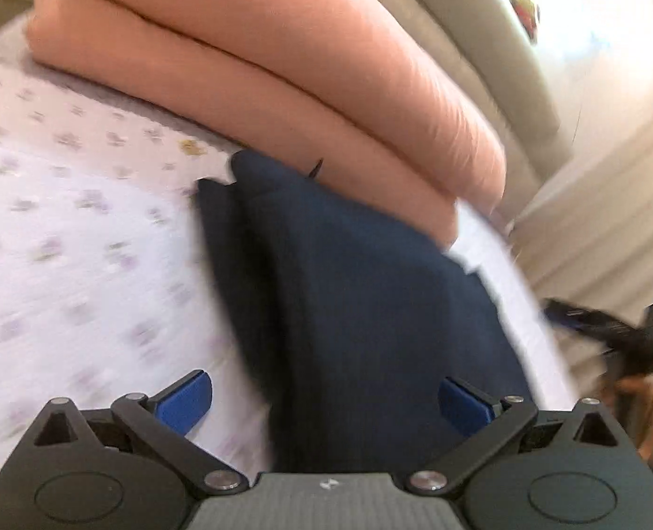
**Question:** Which is further into the scene, point <567, 161> or point <573, 78>? Answer in a sentence.
**Answer:** As for point <567, 161> and point <573, 78>, the farther away is point <567, 161>.

**Question:** Point <541, 133> is how far from point <537, 256>? Answer in a sentence.
**Answer:** Measured point to point, point <537, 256> and point <541, 133> are 0.88 m apart.

**Question:** Now find how far point <573, 78> is from point <532, 59>. Answer in a sentence.
**Answer:** The real-world distance between point <532, 59> and point <573, 78> is approximately 0.58 m.

**Question:** i need the depth for point <537, 256>
Answer in a sentence.
**Answer:** Point <537, 256> has a depth from the camera of 1.87 m.

**Question:** Give me the range from the camera to point <532, 59>. Answer in a sentence.
**Answer:** Relative to the camera, point <532, 59> sits at a depth of 0.93 m.

**Question:** What is the depth separation between point <485, 55> and point <561, 116>, the farther of the two? Answer in a sentence.
**Answer:** The extra depth of point <561, 116> over point <485, 55> is 0.36 m.

